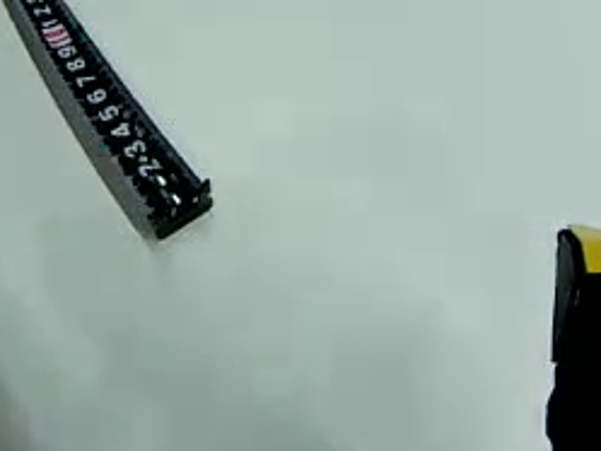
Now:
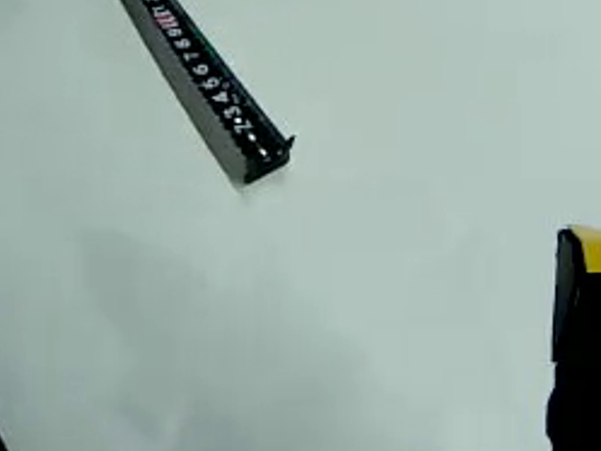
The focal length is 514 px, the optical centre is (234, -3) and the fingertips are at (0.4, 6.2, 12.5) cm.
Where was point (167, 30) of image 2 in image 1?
[58, 49]
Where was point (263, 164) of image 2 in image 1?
[175, 218]
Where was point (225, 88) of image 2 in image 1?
[126, 118]
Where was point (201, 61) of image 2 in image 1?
[97, 85]
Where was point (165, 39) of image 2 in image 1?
[54, 61]
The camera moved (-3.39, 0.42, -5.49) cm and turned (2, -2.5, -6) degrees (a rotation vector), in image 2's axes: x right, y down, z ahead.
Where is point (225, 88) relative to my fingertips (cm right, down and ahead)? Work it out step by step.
In image 1: (126, 118)
Lens distortion: small
Corrected for the turn = (126, 118) rotated by (-2, 2.5, 6) degrees = (135, 125)
Shift in x = 135 - 225 = -90 px
Pixels from centre = 135 - 234 = -99 px
Depth = (focal length * move right - pixels from centre * move ahead) / shift = (514 * (-3.39) - (-99) * (-5.49)) / (-90) = (-1742.46 - 543.51) / (-90) = -2285.97 / (-90) = 25.4 cm
Right of the camera = (x - centre x) * depth / focal length = (225 - 234) * 25.4 / 514 = -0.4 cm
Down from the camera = (y - centre y) * depth / focal length = (88 - (-3)) * 25.4 / 514 = 4.5 cm
Offset = (right, down, depth) - fingertips = (-0.4, 4.5, 25.4) - (0.4, 6.2, 12.5) = (-0.8, -1.7, 12.9) cm
Between the fingers? no
